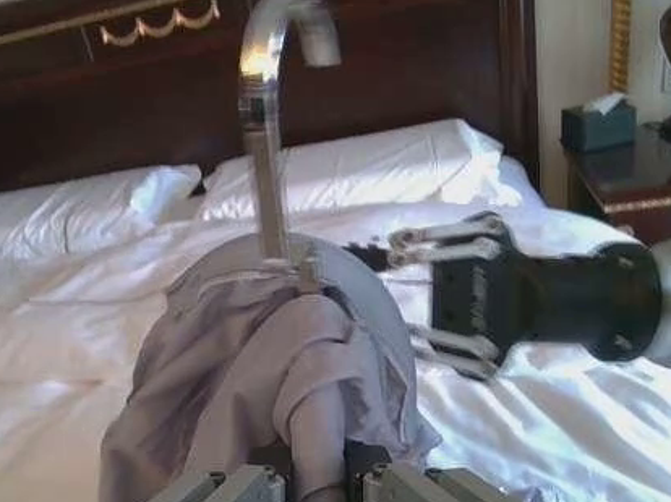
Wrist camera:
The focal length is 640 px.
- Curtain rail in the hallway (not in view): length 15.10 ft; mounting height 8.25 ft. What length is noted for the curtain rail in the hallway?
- 15.10 ft
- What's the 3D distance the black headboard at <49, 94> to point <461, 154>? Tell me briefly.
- Around 4.0ft.
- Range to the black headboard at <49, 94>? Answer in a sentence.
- Its depth is about 6.2ft.
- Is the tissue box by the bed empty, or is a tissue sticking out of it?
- A tissue is sticking out
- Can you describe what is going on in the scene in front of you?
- I'm looking at a bed with white bedding and pillows against a dark headboard. A greyish garment hangs from a hanger with a metal hook in front of me, and another robotic gripper reaches in from the right. A nightstand with a tissue box stands beside the bed.
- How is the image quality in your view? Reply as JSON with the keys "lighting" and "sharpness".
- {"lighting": "bright, with strong highlights on the bedding", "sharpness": "somewhat soft and blurry"}
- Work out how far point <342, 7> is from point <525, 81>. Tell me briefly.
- Somewhere around 1.7ft.
